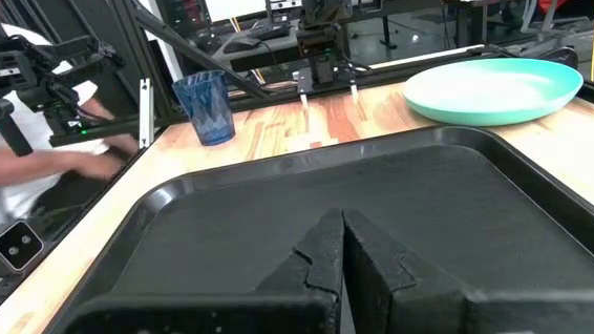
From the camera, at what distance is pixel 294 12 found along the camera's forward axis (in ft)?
1.75

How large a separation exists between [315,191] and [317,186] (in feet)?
0.04

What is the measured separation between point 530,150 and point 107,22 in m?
3.31

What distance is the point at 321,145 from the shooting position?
0.53 metres

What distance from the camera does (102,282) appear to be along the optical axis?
0.33 meters

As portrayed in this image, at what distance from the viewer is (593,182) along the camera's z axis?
326 mm

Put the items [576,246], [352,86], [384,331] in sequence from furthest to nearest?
[352,86] → [576,246] → [384,331]

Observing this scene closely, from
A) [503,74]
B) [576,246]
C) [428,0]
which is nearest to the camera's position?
[576,246]

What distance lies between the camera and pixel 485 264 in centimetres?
27.0

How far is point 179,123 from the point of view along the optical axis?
2.531ft

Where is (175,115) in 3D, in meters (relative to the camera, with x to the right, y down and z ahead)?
(-0.272, -0.117, 0.774)

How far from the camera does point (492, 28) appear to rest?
138.24 inches

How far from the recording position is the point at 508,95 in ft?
1.79

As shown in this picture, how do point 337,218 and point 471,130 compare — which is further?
point 471,130

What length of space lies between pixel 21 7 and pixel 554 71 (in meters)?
2.95

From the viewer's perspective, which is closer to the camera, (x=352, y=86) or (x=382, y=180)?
(x=382, y=180)

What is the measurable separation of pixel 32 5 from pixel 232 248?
9.082ft

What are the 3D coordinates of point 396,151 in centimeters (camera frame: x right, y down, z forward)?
(13.3, -2.0, 45.0)

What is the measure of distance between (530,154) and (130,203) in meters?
0.53

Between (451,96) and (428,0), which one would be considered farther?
(428,0)

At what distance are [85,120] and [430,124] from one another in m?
0.77

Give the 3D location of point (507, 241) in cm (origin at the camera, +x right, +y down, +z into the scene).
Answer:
(18.1, 6.4, 28.4)

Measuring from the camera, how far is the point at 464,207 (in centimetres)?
33.1
